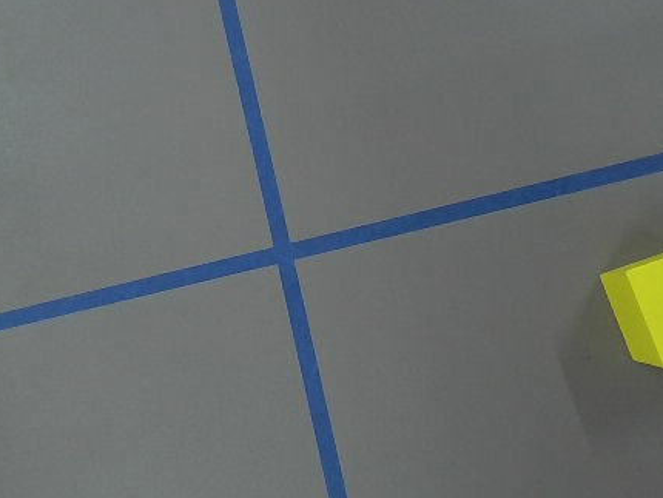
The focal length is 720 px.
distance from camera to pixel [30, 255]? I need it in millimeters. A rough figure will do. Reply in plain English.

From the lens, pixel [30, 255] is about 431 millimetres away.

Could you work out the distance between pixel [116, 455] and pixel [293, 148]? I need it in millimeters. A rough figure will do. Reply in plain English.

Pixel [293, 148] lies at a distance from pixel [116, 455] of about 205 millimetres.

How far from the camera would you say pixel [270, 269] is? I need it in millimeters. A rough figure will do. Reply in plain English.

Pixel [270, 269] sits 417 millimetres from the camera.

Distance of pixel [97, 487] from the lens? I need it in millimeters. A rough figure will do. Reply in plain English.

Pixel [97, 487] is at a depth of 421 millimetres.

Say the depth of pixel [293, 148]. I need it in millimeters. A rough figure will do. Reply in plain English.

Seen from the camera, pixel [293, 148] lies at a depth of 419 millimetres.

Could you work out the distance between pixel [270, 269] and pixel [30, 255]? I need it in millimeters. A rough figure will do. Reply in plain English.

The distance separating pixel [270, 269] and pixel [30, 255] is roughly 146 millimetres.

I'd like to know the distance between pixel [643, 17] and pixel [228, 400]. I need it in millimeters. A rough figure will do. Reply in plain English.

A string stretched from pixel [643, 17] to pixel [228, 400] would measure 323 millimetres.

